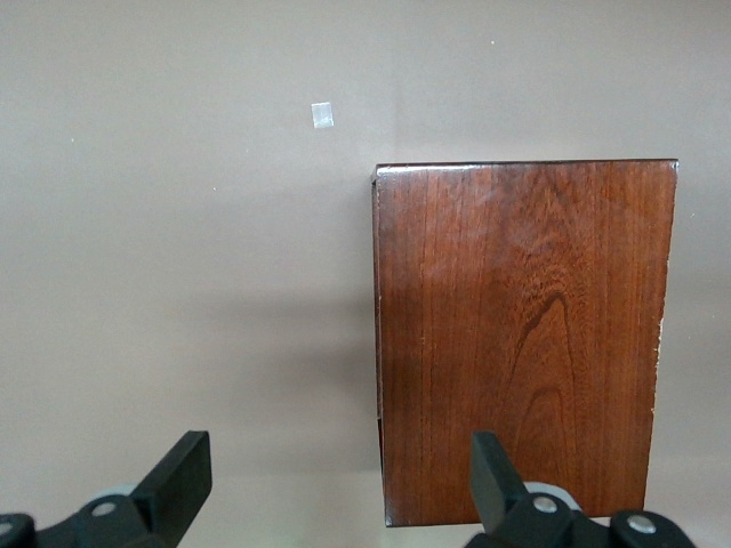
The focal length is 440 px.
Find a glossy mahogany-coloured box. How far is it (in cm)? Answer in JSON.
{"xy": [521, 273], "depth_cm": 38.4}
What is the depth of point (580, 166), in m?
0.37
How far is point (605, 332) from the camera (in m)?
0.40
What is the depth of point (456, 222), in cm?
37.4
